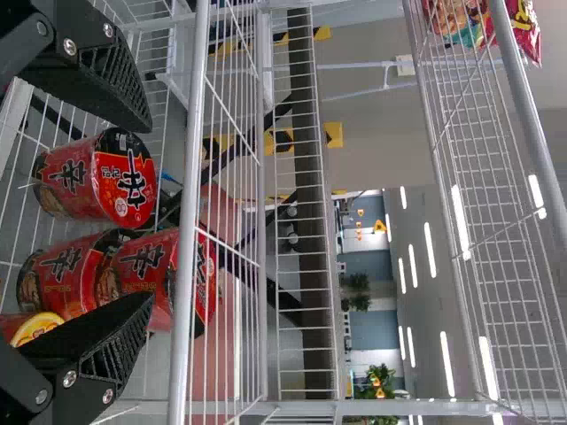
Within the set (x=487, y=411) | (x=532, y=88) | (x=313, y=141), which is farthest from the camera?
(x=532, y=88)

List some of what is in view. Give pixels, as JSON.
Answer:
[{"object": "bag", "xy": [517, 27]}]

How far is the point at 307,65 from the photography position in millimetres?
628

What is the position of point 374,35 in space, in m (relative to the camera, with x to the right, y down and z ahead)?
(0.460, -0.929, 1.840)

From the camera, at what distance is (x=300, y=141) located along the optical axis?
0.590 metres

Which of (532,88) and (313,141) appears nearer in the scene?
(313,141)

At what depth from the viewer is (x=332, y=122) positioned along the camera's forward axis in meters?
1.732

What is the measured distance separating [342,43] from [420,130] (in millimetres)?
651

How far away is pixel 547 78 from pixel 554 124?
0.712 ft

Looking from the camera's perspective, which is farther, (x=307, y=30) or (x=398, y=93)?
(x=398, y=93)

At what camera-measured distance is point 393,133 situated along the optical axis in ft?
5.480

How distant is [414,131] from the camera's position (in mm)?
1659

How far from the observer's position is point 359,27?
6.161 feet

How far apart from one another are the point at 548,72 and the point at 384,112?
2.474 feet

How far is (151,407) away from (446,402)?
389 millimetres

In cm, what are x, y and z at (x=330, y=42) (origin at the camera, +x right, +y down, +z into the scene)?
(23.4, -90.9, 187.8)

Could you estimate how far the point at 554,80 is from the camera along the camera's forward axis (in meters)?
1.568

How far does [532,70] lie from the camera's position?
160.7 cm
